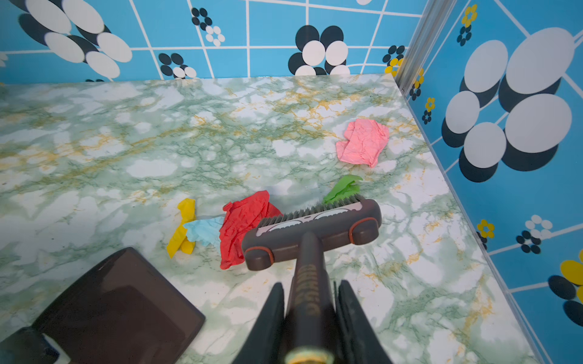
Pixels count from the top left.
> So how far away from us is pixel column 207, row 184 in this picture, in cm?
36.1 centimeters
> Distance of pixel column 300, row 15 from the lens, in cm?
42.7 centimeters
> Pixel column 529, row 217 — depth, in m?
0.313 meters
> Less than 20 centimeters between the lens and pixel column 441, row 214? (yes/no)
No
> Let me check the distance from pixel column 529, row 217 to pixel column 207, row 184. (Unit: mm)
523 millimeters
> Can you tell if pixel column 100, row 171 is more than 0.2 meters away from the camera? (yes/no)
Yes
